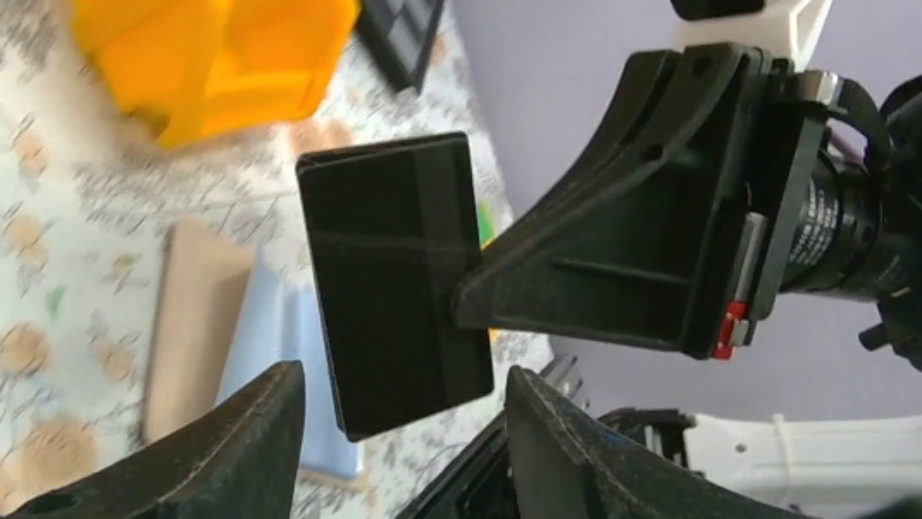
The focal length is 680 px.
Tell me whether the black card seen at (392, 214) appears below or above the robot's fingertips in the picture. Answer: Above
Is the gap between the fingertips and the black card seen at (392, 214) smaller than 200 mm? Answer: Yes
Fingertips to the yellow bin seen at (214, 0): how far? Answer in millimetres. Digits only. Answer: 180
